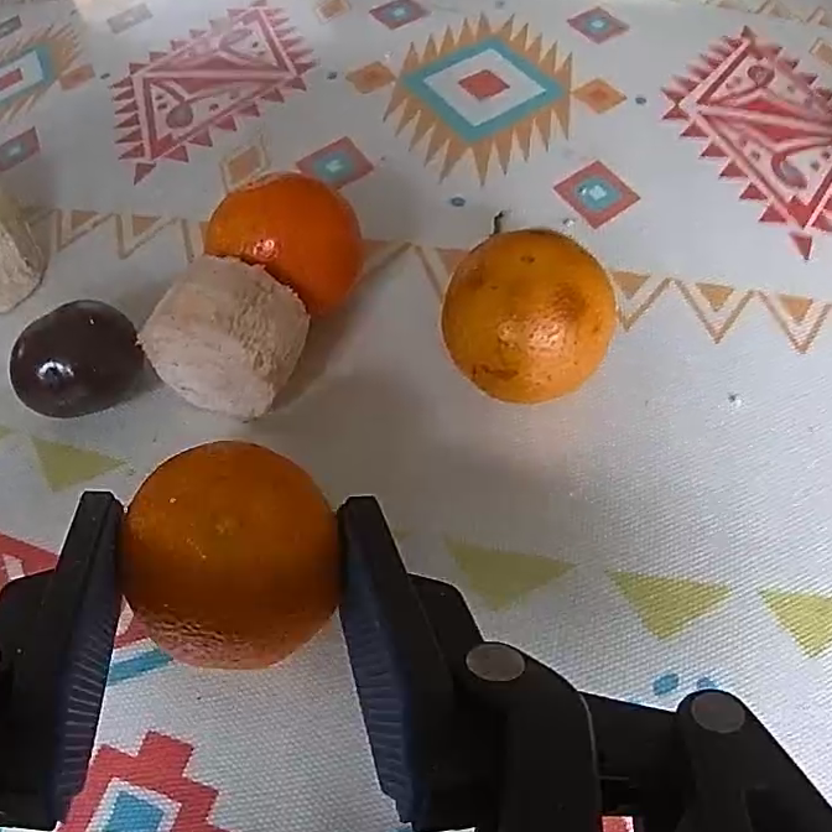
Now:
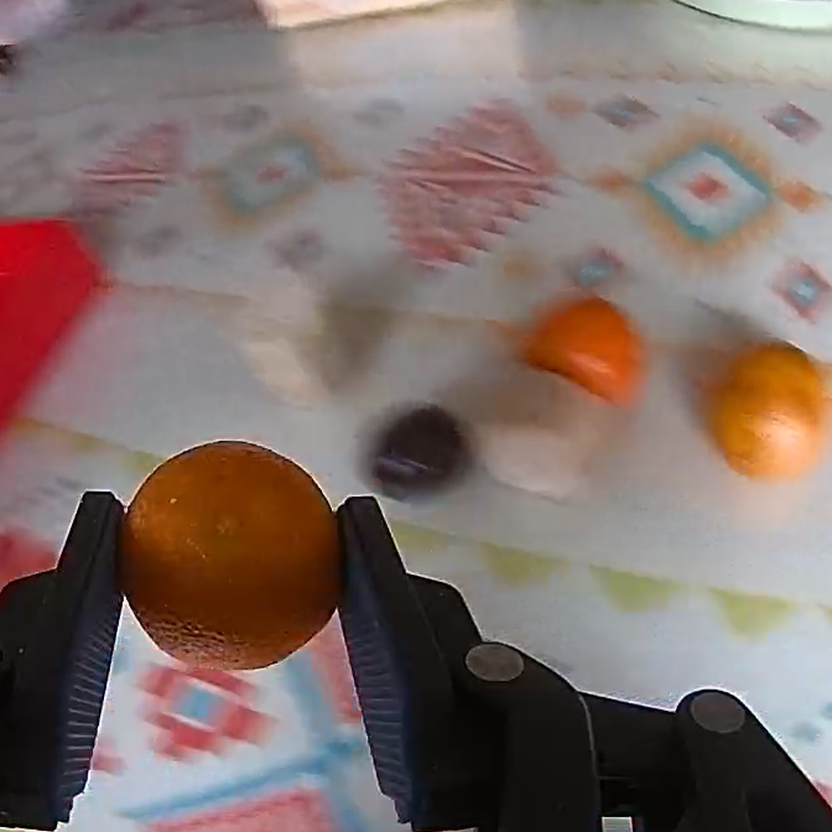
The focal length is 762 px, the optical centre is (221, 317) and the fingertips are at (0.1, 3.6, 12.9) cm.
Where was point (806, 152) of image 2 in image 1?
[611, 54]
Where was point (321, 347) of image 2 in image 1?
[0, 248]
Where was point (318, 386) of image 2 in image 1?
out of view
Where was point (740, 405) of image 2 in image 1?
[485, 306]
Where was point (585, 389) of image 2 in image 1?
[282, 284]
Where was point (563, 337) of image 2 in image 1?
[247, 221]
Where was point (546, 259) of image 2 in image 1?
[279, 154]
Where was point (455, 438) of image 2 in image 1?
[131, 345]
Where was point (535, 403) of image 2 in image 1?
[223, 302]
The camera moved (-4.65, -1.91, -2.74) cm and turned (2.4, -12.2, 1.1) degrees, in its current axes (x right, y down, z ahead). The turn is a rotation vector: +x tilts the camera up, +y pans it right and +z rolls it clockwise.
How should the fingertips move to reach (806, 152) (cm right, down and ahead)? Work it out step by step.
Same point in image 1: (611, 54)
Lens distortion: large, but it mostly cancels out here
Without the rotation = (611, 54) rotated by (-2.4, 12.2, -1.1) degrees = (830, 43)
Parallax in y = 43 - 152 = -109 px
Pixels from centre = 43 - 317 = -274 px
Depth = (focal length * move down - pixels from centre * move ahead) / parallax = (762 * (-1.91) - (-274) * (-2.74)) / (-109) = (-1455.42 - 750.76) / (-109) = -2206.18 / (-109) = 20.2 cm
Right of the camera: about 20.3 cm
Down from the camera: about -5.8 cm
Offset = (right, down, depth) - fingertips = (20.3, -5.8, 20.2) - (0.1, 3.6, 12.9) = (20.2, -9.4, 7.3) cm
Between the fingers? no
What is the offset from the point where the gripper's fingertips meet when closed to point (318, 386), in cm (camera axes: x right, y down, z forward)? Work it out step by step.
Same point in image 1: out of view, so can't triangulate
Depth by eye: about 22.8 cm
Right of the camera = (x - centre x) * depth / focal length = (318 - 221) * 22.8 / 762 = 2.9 cm
Down from the camera = (y - centre y) * depth / focal length = (386 - 317) * 22.8 / 762 = 2.1 cm
Offset = (right, down, depth) - fingertips = (2.9, 2.1, 22.8) - (0.1, 3.6, 12.9) = (2.8, -1.5, 9.9) cm
Between the fingers? no
